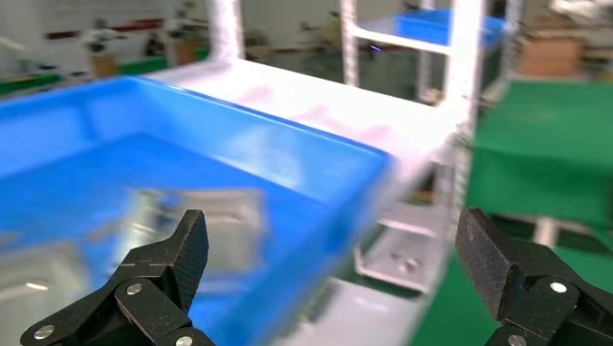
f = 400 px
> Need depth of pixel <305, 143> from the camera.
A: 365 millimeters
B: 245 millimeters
A: 365 millimeters
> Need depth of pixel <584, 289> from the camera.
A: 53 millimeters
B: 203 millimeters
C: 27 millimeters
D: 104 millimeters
D: 104 millimeters
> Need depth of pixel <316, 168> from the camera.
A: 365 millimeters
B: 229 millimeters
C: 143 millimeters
A: 365 millimeters
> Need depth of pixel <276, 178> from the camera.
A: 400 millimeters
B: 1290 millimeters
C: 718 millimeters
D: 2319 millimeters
A: 400 millimeters
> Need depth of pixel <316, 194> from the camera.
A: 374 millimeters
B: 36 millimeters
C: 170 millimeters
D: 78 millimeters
A: 374 millimeters
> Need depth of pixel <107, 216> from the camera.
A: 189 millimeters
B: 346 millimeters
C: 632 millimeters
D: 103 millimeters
B: 346 millimeters
